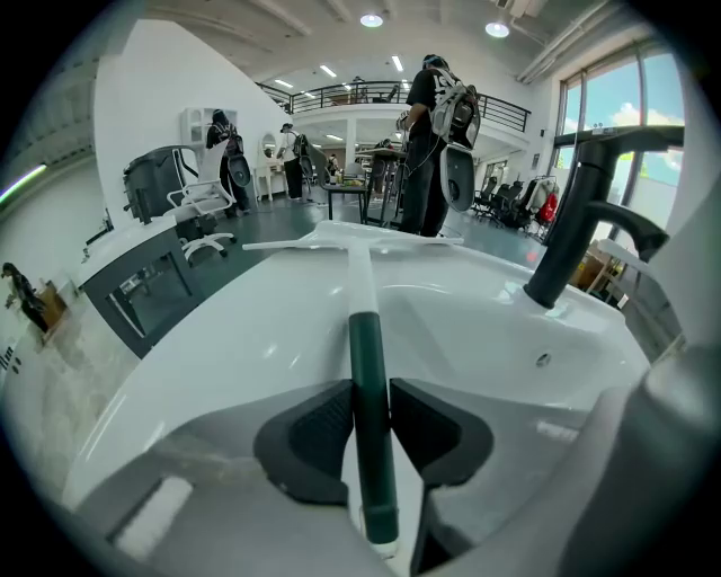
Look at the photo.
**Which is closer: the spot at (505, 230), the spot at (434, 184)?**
The spot at (434, 184)

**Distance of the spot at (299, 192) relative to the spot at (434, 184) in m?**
2.98 m

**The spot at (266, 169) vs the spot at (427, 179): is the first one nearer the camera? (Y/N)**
N

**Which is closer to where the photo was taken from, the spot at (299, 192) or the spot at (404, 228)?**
The spot at (404, 228)

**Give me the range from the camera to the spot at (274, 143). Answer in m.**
2.82 m

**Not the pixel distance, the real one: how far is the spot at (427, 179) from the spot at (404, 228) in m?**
0.39 m

